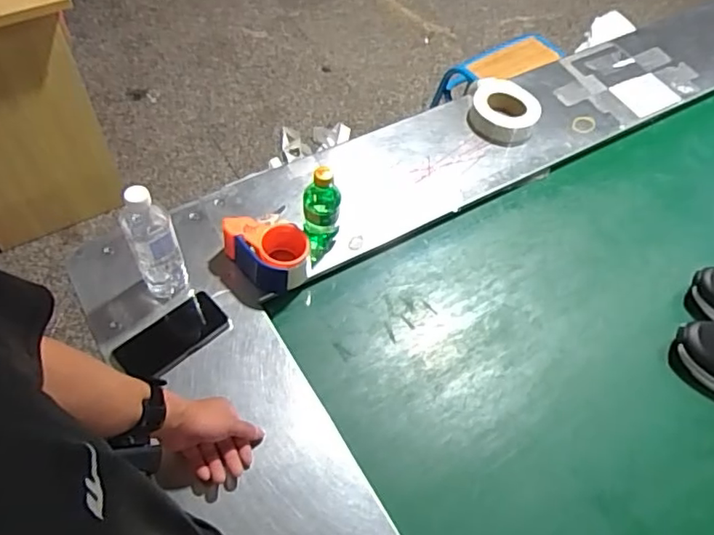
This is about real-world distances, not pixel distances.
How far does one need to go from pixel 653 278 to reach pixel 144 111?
73.76 inches

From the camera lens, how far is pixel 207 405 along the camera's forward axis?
2.478ft

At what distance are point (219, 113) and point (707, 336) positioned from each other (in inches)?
72.23

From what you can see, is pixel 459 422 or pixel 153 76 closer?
pixel 459 422

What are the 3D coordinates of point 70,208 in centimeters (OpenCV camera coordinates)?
(-92.1, -18.8, 185.1)

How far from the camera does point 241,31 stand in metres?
2.470

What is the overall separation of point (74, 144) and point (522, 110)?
1.320 meters

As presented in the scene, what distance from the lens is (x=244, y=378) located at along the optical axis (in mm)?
864

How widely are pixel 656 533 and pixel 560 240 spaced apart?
0.499 meters

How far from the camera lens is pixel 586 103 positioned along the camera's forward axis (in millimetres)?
1259

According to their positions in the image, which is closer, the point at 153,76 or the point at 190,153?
the point at 190,153

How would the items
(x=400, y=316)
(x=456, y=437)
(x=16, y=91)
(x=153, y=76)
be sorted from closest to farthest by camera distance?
(x=456, y=437) < (x=400, y=316) < (x=16, y=91) < (x=153, y=76)

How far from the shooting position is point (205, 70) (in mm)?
2327

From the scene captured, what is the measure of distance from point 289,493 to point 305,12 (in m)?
2.283

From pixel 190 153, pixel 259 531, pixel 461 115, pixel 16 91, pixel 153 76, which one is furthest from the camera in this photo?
pixel 153 76

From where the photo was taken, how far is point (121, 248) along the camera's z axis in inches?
38.65

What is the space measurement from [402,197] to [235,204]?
0.308 meters

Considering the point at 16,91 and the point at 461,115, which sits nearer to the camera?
the point at 461,115

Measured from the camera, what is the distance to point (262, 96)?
7.438 ft

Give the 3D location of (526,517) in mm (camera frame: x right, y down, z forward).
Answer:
(238, 350, 807)

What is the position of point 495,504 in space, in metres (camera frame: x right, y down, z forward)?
(0.197, 0.337, 0.818)

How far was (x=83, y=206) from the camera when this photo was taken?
1866mm

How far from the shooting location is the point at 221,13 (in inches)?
98.91
